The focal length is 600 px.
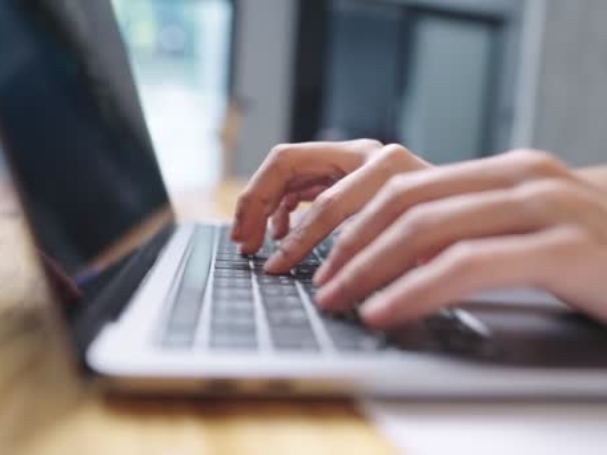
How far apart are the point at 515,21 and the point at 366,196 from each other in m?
4.03

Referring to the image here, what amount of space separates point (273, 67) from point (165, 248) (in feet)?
10.2

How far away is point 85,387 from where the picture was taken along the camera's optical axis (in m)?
0.23

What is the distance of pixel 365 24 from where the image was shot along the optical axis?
18.0 feet

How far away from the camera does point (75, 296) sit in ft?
0.88

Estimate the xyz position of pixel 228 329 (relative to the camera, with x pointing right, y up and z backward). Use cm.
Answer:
(-3, -4, -26)

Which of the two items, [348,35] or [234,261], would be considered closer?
[234,261]

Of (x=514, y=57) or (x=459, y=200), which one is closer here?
(x=459, y=200)

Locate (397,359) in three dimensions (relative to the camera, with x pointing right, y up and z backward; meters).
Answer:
(0.04, -0.05, -0.23)

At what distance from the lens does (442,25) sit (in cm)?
414

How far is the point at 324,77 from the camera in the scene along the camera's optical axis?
11.5 ft

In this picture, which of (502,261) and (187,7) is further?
(187,7)

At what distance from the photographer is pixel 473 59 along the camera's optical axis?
4223mm

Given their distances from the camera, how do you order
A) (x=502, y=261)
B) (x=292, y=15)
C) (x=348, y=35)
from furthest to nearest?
1. (x=348, y=35)
2. (x=292, y=15)
3. (x=502, y=261)

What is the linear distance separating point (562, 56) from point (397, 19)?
280 cm

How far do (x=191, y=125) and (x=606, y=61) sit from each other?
7.56 ft

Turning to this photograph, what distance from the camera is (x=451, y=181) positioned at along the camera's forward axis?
0.31 metres

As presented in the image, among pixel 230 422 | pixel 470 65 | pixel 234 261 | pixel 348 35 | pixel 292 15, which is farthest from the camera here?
pixel 348 35

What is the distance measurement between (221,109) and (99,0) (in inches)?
117

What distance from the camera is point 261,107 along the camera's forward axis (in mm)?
3474

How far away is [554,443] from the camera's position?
0.21 metres

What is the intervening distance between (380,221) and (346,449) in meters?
0.15

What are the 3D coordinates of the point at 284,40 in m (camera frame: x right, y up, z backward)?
(-0.11, 1.07, -3.44)
